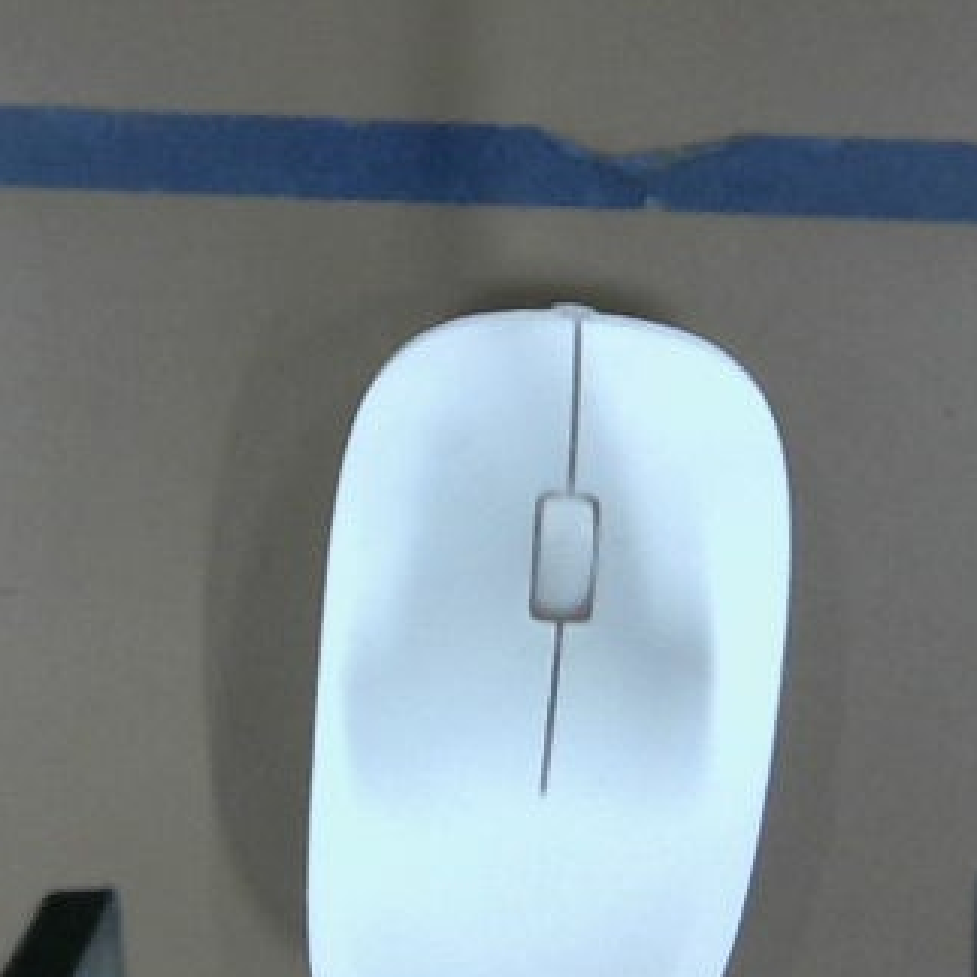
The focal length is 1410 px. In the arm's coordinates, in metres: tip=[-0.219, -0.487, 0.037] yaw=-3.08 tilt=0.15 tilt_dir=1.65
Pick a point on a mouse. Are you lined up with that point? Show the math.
Mouse: pixel (561, 527)
Going straight down, the gripper lands at: (528, 818)
Gap right in the image ≈ 0.004 m
Gap up in the image ≈ 0.039 m
Image right, in the arm's axes = (cos(yaw), sin(yaw)) = (cos(-3.08), sin(-3.08)) = (-0.998, -0.062)
Image up, in the arm's axes = (-sin(yaw), cos(yaw)) = (0.062, -0.998)
Move = gap right × image right + gap up × image up = 0.004 × (-0.998, -0.062) + 0.039 × (0.062, -0.998) = (-0.002, -0.039) m
New position = tip + move = (-0.219, -0.487) + (-0.002, -0.039) = (-0.221, -0.526) m
Distance to move = √((-0.002)² + (-0.039)²) = 0.039 m
Lined up (within 0.02 m)? 0.039 ≥ 0.02, so no
